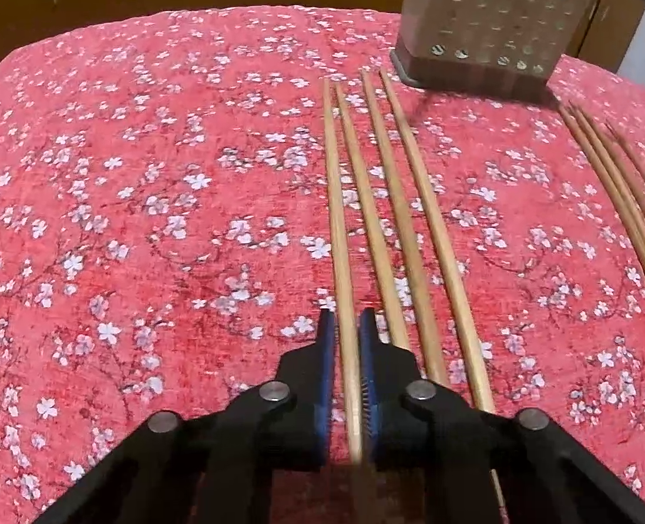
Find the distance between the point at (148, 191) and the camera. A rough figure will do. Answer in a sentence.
From where the picture was taken, the point at (148, 191) is about 161 mm away.
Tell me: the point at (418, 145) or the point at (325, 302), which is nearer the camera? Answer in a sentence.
Weighing the point at (418, 145) against the point at (325, 302) for camera distance, the nearer is the point at (325, 302).
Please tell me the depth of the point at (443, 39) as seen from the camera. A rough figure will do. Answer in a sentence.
Measured from the camera, the point at (443, 39) is 198 mm away.
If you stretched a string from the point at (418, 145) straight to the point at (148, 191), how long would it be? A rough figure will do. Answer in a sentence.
A string stretched from the point at (418, 145) to the point at (148, 191) would measure 147 mm.
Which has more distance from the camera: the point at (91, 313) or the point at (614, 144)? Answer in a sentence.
Looking at the point at (614, 144) and the point at (91, 313), the one further back is the point at (614, 144).
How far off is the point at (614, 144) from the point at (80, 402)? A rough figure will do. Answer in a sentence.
The real-world distance between the point at (80, 402) and the point at (614, 144) is approximately 390 mm.
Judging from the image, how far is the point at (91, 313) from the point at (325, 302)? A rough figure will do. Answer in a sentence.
A straight line from the point at (91, 313) to the point at (325, 302) would be 96 mm long.
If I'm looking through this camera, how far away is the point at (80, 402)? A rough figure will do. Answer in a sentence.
The camera sees the point at (80, 402) at a depth of 106 mm.
